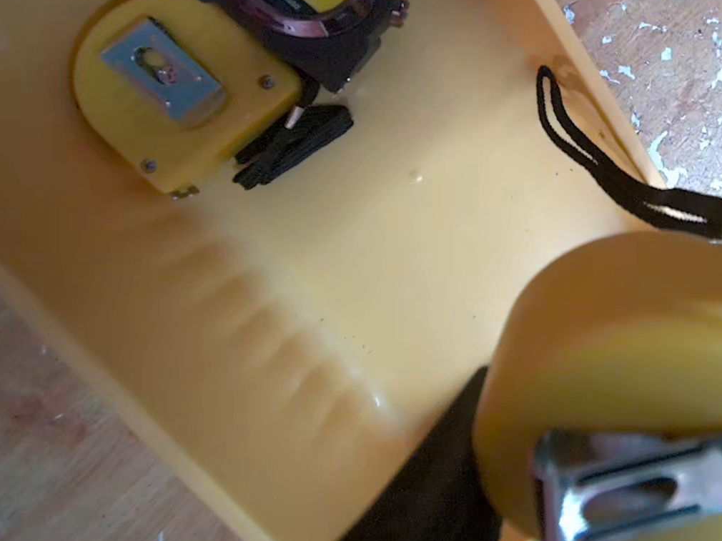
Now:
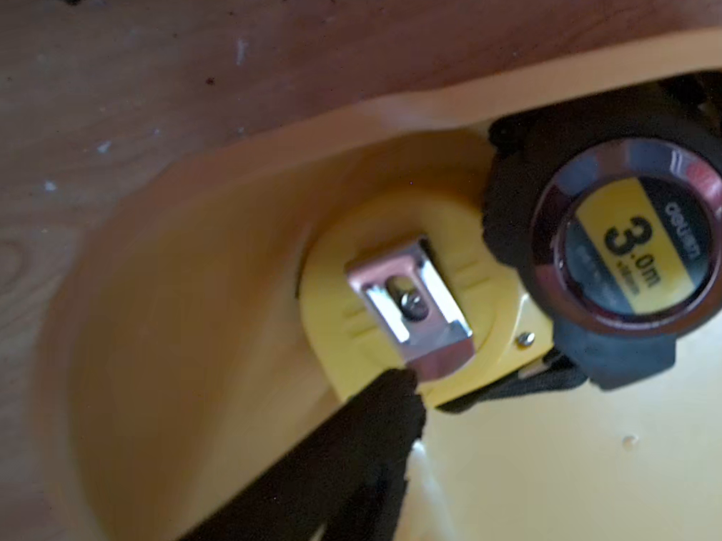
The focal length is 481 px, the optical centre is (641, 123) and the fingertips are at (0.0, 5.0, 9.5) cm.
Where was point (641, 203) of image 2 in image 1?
out of view
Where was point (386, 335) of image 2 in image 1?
[154, 104]
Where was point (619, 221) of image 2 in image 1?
out of view
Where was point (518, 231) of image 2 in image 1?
out of view
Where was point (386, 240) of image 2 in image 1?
[124, 26]
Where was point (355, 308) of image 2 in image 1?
[123, 89]
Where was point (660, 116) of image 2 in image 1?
out of view
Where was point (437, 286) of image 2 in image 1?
[177, 53]
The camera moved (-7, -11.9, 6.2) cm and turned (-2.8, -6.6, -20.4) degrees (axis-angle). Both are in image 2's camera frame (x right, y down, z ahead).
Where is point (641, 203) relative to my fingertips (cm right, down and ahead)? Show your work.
Match in image 1: out of view, so can't triangulate
Estimated depth ≈ 10.3 cm
Right of the camera = (x - centre x) × depth / focal length = (641 - 641) × 10.3 / 481 = 0.0 cm
Down from the camera = (y - centre y) × depth / focal length = (203 - 123) × 10.3 / 481 = 1.7 cm
From the fingertips = (right, down, depth) - fingertips = (0.0, 1.7, 10.3) - (0.0, 5.0, 9.5) = (0.0, -3.3, 0.8) cm
Between the fingers? no
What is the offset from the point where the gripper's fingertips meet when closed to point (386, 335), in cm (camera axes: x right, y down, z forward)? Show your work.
Match in image 1: (154, 104)
Lens distortion: small
Without the rotation = (154, 104) rotated by (2.8, 6.6, 20.4) degrees = (286, -61)
Shift in y = -61 - 335 = -396 px
Pixels from centre = -61 - 123 = -184 px
Depth = (focal length × move down - pixels from centre × move ahead) / shift = (481 × (-11.9) - (-184) × 6.2) / (-396) = (-5723.9 - (-1140.8)) / (-396) = -4583.1 / (-396) = 11.6 cm
Right of the camera ≈ -6.2 cm
Down from the camera ≈ 4.8 cm
From the fingertips = (right, down, depth) - fingertips = (-6.2, 4.8, 11.6) - (0.0, 5.0, 9.5) = (-6.2, -0.2, 2.1) cm
Between the fingers? no
